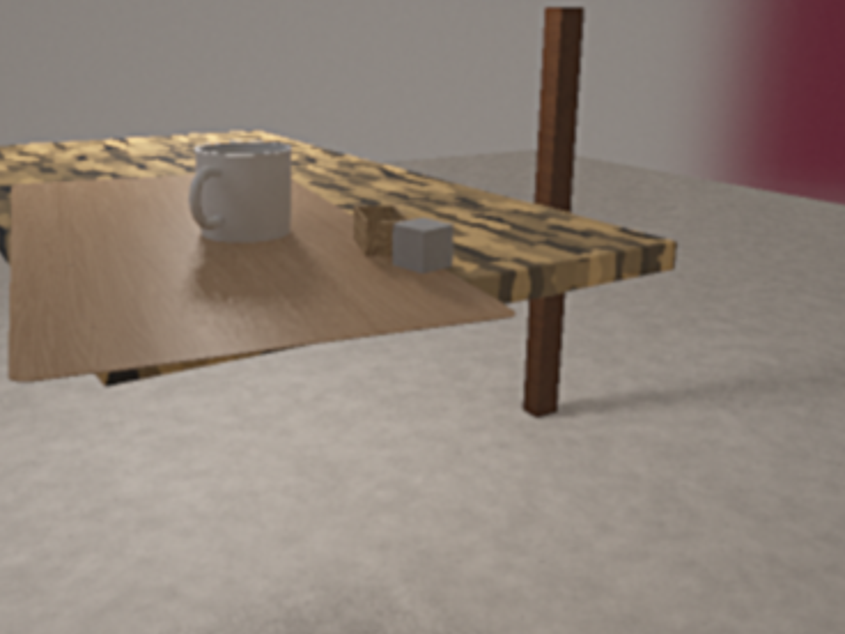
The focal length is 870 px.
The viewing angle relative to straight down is 71 deg.
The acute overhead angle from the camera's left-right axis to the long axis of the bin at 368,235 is 77 deg.
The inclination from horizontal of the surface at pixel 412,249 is 90 deg.
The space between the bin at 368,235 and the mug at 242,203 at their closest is 2.4in.
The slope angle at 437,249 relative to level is 90 deg.
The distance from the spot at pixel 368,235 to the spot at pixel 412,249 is 2.2in.
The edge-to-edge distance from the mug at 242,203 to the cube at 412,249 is 5.3in.
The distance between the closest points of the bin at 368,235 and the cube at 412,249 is 0.5in.
